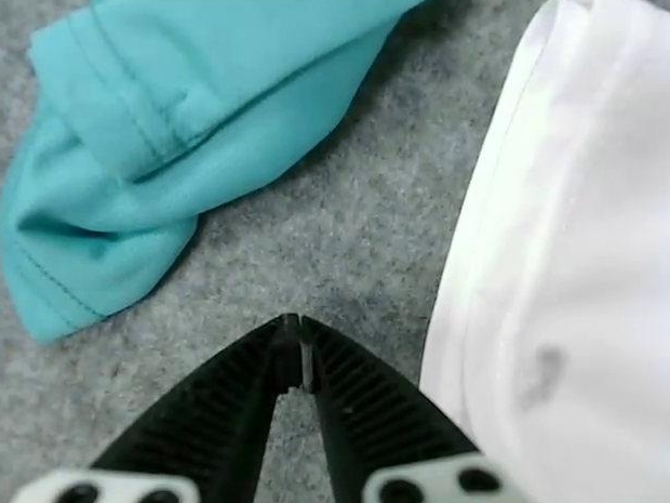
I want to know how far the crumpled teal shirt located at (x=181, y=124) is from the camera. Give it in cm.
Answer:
About 11.0 centimeters.
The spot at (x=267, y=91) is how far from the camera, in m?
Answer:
About 0.111 meters.
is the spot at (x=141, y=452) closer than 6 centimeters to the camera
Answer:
No.
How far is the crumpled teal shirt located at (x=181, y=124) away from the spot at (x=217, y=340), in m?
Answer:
About 0.062 meters.
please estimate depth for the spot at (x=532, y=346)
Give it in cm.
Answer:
About 13.4 centimeters.
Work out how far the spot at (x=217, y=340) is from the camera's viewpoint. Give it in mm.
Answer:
About 141 millimeters.
